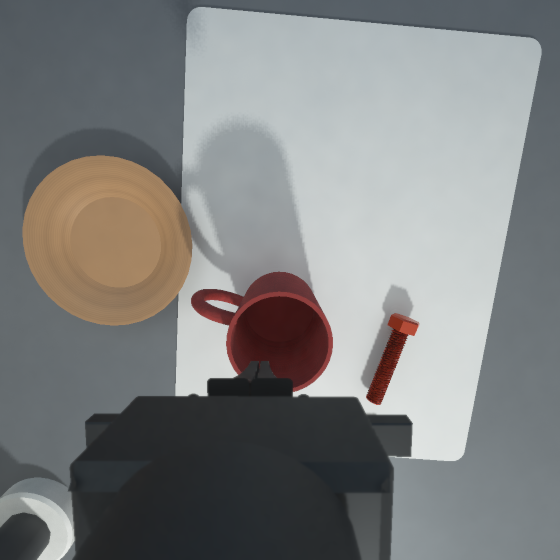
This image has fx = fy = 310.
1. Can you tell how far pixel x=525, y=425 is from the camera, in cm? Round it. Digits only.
33
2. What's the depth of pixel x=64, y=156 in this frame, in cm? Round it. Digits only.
28
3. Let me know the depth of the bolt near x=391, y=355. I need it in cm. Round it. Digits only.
30
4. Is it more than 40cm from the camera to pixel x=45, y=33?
No
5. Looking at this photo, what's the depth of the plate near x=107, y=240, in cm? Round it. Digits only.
29
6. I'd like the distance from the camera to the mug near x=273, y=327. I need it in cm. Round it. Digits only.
30
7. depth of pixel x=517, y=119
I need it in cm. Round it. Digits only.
28
